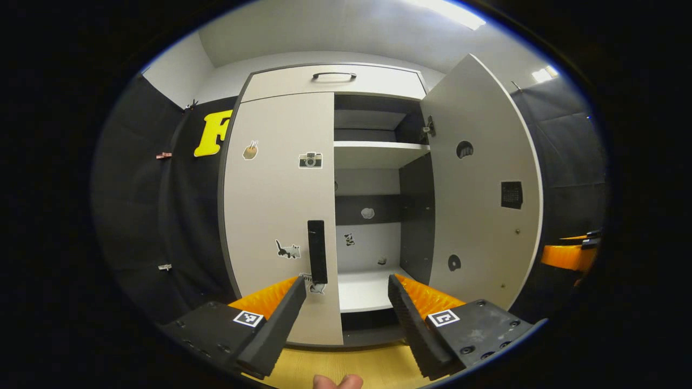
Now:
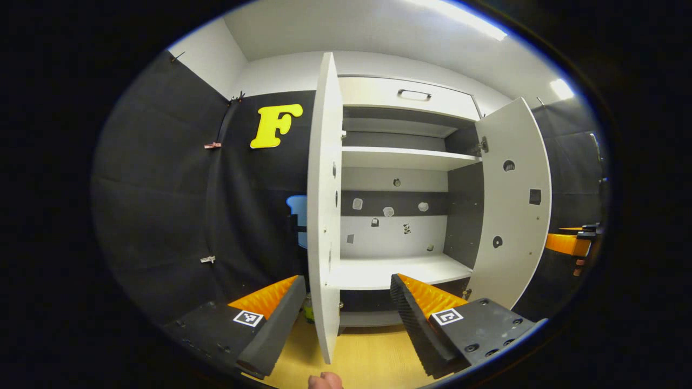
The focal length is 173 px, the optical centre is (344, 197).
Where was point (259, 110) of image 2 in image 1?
[206, 117]
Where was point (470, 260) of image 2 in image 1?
[425, 278]
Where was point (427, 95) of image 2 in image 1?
[351, 75]
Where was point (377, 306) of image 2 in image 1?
hidden
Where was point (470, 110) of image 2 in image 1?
[414, 89]
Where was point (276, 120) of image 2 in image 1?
[218, 126]
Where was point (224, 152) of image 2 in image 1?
[174, 161]
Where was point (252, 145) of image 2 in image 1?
[195, 153]
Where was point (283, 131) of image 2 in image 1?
[222, 136]
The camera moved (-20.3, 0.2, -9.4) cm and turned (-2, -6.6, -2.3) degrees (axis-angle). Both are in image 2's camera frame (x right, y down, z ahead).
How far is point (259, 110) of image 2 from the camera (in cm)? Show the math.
Same point in image 1: (206, 117)
Lens distortion: too large to triangulate
Depth ≈ 84.4 cm
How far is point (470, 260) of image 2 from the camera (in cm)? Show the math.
Same point in image 1: (425, 278)
Lens distortion: too large to triangulate
Depth ≈ 49.2 cm
